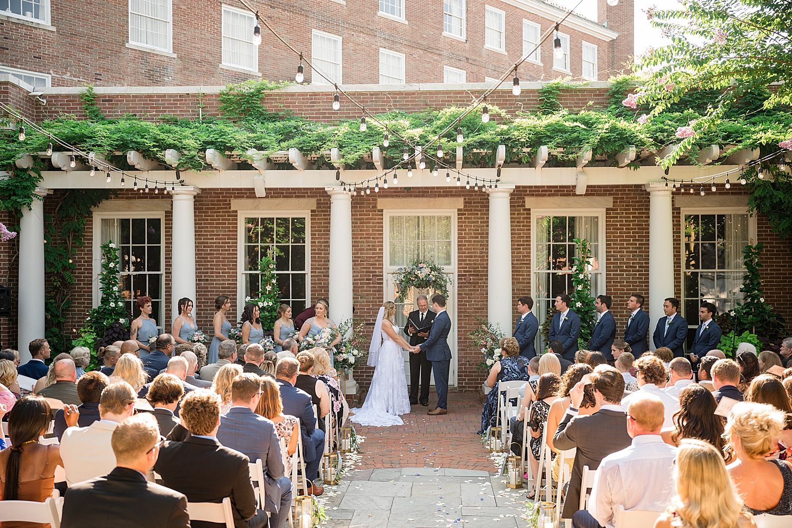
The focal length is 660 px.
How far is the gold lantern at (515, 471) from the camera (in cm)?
676.6
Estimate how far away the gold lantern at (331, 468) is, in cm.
700.4
